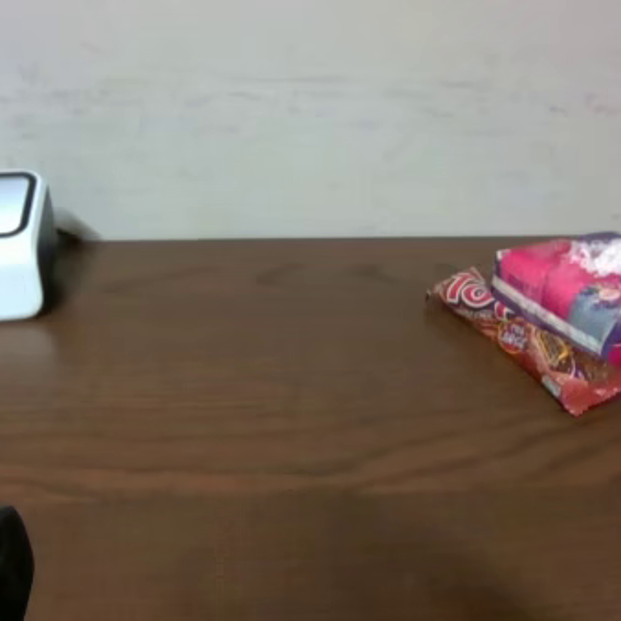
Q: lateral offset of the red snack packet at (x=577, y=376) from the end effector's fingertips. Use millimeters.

right by 172 millimeters

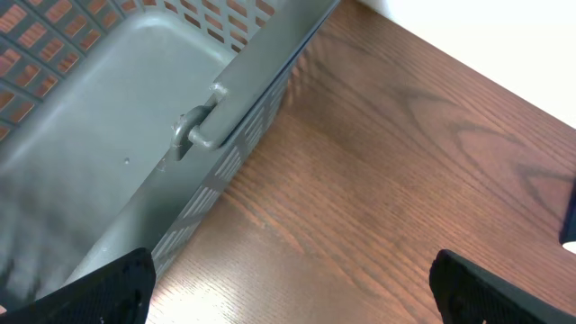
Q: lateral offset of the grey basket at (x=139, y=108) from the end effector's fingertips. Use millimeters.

left by 197 millimeters

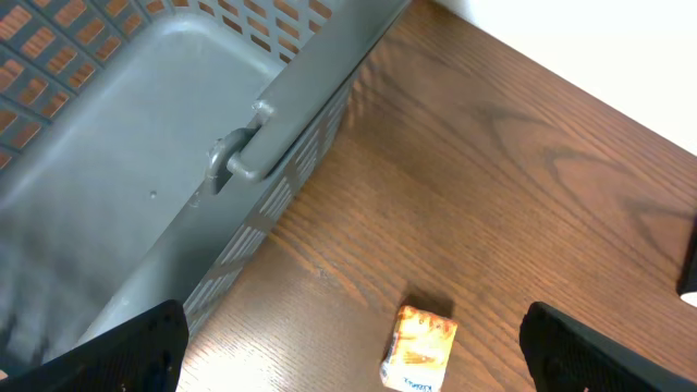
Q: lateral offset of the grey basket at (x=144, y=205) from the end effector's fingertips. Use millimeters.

left by 212 millimeters

